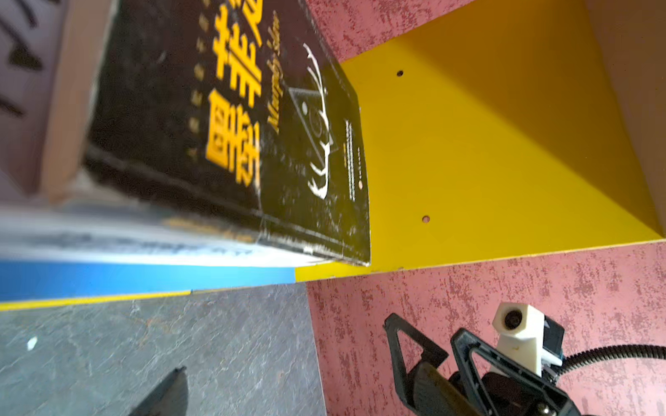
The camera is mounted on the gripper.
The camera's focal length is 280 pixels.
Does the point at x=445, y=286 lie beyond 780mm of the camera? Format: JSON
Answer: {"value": false}
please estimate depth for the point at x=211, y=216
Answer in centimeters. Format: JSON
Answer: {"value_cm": 8.1}
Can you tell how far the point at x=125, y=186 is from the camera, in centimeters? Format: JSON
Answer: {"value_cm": 5.7}
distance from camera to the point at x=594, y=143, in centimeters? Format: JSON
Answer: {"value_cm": 22.1}
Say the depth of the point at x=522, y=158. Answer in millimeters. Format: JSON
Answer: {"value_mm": 236}
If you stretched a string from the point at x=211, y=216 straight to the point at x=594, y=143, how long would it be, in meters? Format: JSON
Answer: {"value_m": 0.261}
